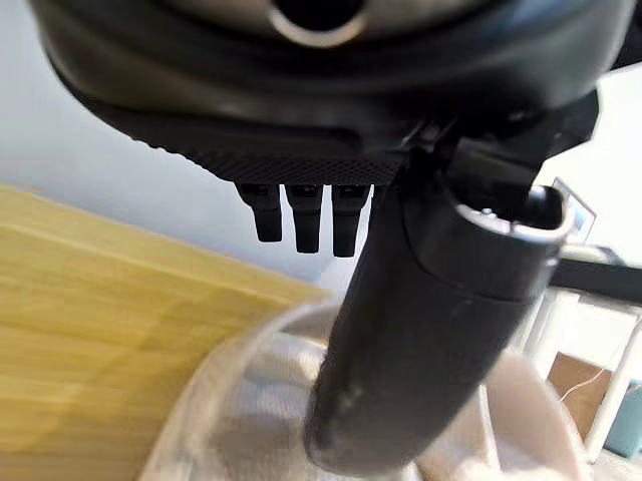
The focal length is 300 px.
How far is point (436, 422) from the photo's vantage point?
8.1cm

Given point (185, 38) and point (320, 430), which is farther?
point (320, 430)

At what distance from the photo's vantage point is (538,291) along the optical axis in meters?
0.062

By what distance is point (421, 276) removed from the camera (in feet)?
0.201

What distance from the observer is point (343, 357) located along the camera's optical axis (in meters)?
0.079

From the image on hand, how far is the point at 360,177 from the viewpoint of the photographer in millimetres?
77

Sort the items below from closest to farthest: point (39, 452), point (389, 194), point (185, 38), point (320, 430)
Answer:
point (185, 38) < point (389, 194) < point (320, 430) < point (39, 452)

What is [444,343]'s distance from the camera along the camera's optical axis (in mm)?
66

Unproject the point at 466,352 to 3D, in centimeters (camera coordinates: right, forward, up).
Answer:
(2.9, 6.7, -2.2)

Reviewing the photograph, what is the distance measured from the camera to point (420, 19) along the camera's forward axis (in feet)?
0.135

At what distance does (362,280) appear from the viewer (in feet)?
0.236

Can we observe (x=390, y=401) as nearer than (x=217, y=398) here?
Yes

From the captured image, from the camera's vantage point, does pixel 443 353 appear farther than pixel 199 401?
No

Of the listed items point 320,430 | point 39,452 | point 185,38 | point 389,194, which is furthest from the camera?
point 39,452

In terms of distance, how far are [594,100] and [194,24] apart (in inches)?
2.56

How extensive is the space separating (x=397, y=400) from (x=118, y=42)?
0.088 meters

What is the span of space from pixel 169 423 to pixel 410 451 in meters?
0.082

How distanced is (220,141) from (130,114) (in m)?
0.015

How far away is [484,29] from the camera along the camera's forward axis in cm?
4.1

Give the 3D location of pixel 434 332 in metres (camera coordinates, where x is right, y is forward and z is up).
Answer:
(0.021, 0.066, -0.018)

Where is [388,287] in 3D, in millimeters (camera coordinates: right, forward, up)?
(12, 66, -8)

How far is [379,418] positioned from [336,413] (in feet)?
0.040
